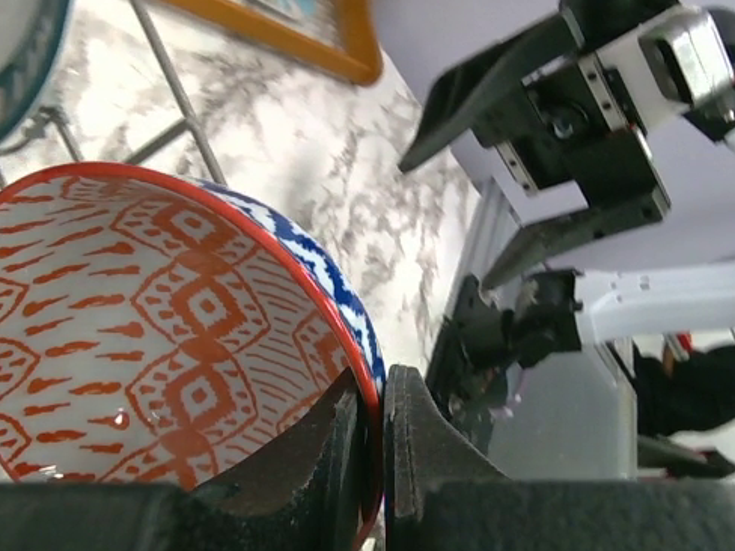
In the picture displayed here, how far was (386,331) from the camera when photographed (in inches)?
22.78

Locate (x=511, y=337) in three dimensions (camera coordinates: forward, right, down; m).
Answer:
(0.618, 0.153, 0.067)

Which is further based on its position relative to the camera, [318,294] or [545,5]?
[545,5]

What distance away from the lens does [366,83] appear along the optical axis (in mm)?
654

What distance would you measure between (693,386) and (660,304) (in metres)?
1.469

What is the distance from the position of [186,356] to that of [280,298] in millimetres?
41

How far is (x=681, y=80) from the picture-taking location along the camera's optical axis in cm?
31.1

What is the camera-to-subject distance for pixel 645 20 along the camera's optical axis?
13.58 inches

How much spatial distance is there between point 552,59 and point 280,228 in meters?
0.281

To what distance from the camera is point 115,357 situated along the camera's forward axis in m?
0.181

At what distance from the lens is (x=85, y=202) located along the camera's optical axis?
0.150 meters

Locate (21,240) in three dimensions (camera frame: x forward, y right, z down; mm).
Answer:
(155, -87, -9)

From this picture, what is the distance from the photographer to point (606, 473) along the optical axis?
2.986 ft

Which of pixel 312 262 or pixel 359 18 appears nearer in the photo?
pixel 312 262

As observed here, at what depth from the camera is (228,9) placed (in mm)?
504

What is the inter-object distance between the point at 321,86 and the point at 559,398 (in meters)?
0.552

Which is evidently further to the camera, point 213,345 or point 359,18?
point 359,18

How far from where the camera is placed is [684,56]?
302mm

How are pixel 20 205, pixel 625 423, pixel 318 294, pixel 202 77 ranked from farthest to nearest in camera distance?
pixel 625 423 > pixel 202 77 > pixel 20 205 > pixel 318 294

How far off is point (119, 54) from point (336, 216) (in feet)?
0.735

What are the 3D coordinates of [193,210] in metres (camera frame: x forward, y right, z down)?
(0.154, -0.044, -0.016)

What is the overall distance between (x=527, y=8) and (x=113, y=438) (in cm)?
69.7

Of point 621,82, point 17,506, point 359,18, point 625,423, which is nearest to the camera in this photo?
point 17,506
